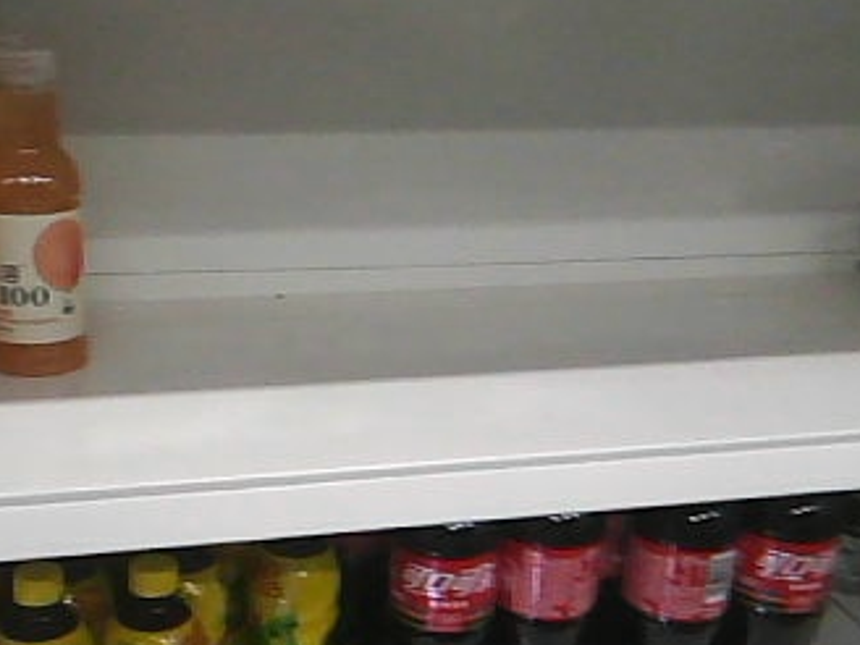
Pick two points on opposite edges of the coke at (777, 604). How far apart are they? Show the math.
True size ≈ 7.2 cm
Opposite edges: (733, 594), (822, 615)
Size in the image = √((822 - 733)² + (615 - 594)²) = 91 px
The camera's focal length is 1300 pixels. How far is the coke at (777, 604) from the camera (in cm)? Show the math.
Depth = focal length · true size / size in the image = 1300 · 7.2 / 91 = 102.9 cm
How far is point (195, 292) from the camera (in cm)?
98.7
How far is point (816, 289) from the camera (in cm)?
106.9
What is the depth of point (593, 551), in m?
0.935
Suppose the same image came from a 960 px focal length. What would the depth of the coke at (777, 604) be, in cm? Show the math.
Depth = focal length · true size / size in the image = 960 · 7.2 / 91 = 76.0 cm
